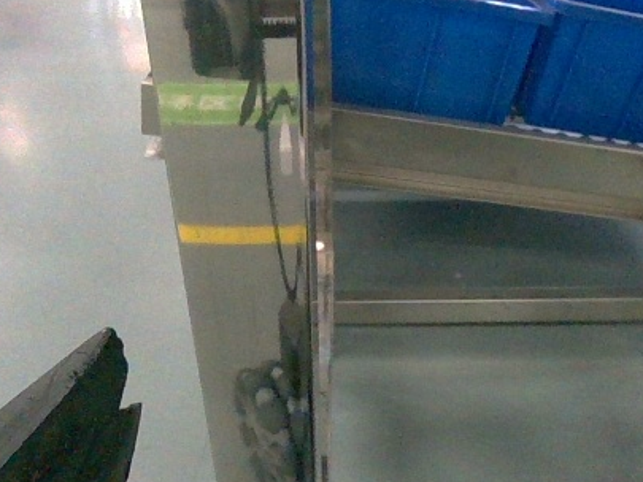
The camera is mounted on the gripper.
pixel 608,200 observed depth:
877 millimeters
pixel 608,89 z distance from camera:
841 millimeters
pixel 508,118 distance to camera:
888 millimeters
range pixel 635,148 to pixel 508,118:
173 millimeters
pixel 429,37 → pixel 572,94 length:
216 millimeters
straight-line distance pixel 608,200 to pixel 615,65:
184 millimeters
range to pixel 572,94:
845 millimeters
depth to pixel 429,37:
794 millimeters
